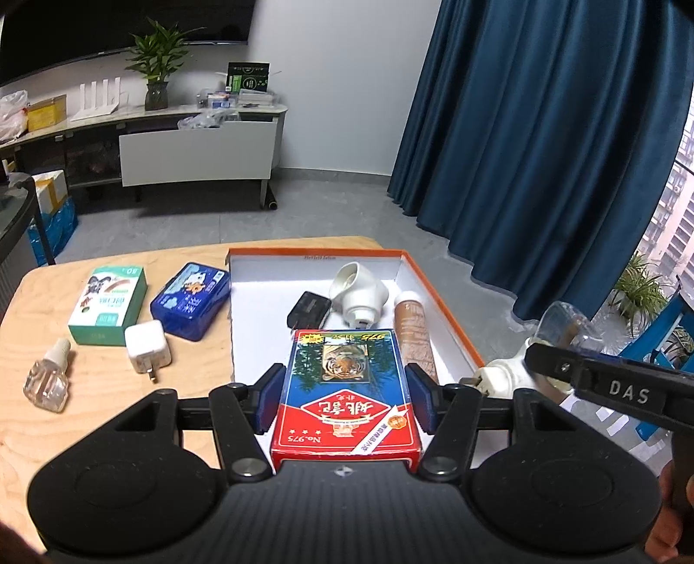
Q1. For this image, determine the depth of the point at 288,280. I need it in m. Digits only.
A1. 0.409

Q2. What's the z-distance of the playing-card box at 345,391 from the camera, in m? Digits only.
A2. 0.124

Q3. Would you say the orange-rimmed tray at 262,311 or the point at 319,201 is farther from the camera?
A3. point at 319,201

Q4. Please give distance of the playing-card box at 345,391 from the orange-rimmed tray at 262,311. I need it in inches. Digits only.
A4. 10.1

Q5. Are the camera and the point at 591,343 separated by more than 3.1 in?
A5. Yes

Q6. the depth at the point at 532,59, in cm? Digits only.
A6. 82.9

